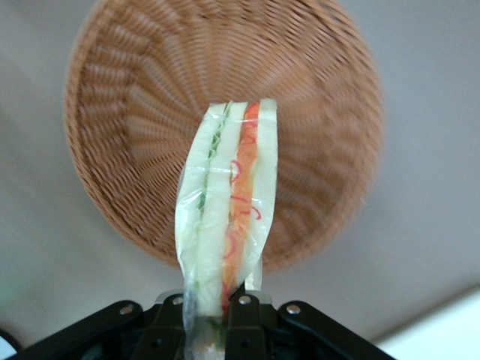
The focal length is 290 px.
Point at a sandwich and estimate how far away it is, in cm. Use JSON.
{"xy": [227, 211], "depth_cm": 14.2}
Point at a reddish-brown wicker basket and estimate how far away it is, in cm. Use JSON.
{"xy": [142, 113], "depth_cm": 31.4}
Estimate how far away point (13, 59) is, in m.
0.336
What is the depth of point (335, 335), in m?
0.095
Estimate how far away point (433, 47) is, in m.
0.258
